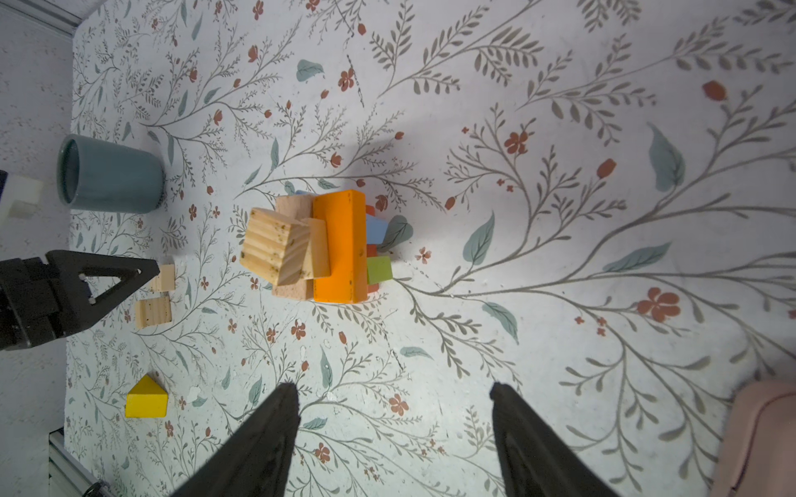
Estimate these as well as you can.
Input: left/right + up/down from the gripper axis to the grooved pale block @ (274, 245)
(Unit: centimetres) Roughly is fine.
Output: Left 6 cm, then up 3 cm.
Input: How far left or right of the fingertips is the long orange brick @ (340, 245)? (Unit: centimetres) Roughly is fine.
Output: Left 3 cm.
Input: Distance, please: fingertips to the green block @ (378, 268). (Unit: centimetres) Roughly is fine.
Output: Around 9 cm.
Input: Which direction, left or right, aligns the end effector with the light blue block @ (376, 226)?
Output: Left.
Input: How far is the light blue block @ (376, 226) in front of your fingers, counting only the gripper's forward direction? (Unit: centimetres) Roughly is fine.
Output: Around 10 cm.
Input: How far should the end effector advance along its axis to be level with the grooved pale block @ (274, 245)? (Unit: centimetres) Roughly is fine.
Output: Around 6 cm.
